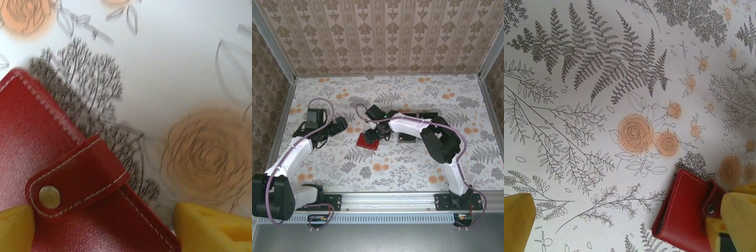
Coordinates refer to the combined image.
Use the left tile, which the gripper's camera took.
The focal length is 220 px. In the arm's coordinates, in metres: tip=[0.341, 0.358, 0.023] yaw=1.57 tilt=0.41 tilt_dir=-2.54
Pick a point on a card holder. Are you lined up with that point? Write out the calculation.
Card holder: pixel (6, 160)
Going straight down, the gripper lands at: (104, 214)
Gap right in the image ≈ -0.043 m
Gap up in the image ≈ 0.023 m
Image right, in the arm's axes = (cos(yaw), sin(yaw)) = (cos(1.57), sin(1.57)) = (0.001, 1.000)
Image up, in the arm's axes = (-sin(yaw), cos(yaw)) = (-1.000, 0.001)
Move = gap right × image right + gap up × image up = -0.043 × (0.001, 1.000) + 0.023 × (-1.000, 0.001) = (-0.023, -0.043) m
Goal = tip + move = (0.341, 0.358) + (-0.023, -0.043) = (0.318, 0.315) m
Length of the move = √((-0.023)² + (-0.043)²) = 0.049 m
Lined up (within 0.02 m)? 0.049 ≥ 0.02, so no
